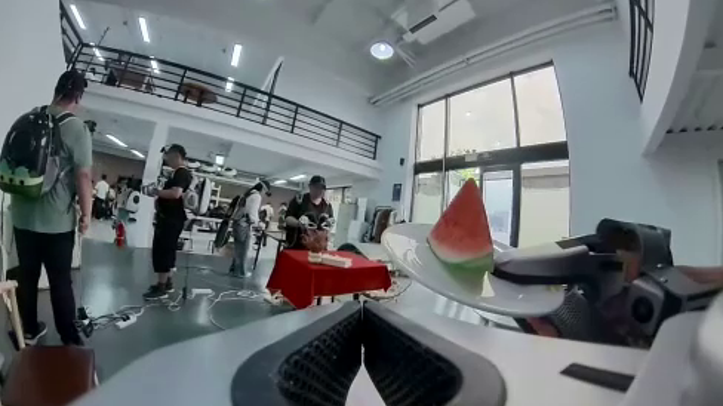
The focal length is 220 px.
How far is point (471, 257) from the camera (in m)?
0.15
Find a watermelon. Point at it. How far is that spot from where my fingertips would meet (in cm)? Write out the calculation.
Where the fingertips would meet: pixel (373, 292), depth ≈ 11.0 cm
Watermelon: pixel (460, 237), depth ≈ 16.5 cm
Forward = object depth - fingertip depth = 16.5 - 11.0 = 5.5 cm
Right of the fingertips ≈ 7.2 cm
Down from the fingertips ≈ -1.6 cm
Straight-line distance = √(forward² + right² + down²) = √(5.5² + 7.2² + (-1.6)²) = 9.2 cm
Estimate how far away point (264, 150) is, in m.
4.52
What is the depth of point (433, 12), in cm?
330.1
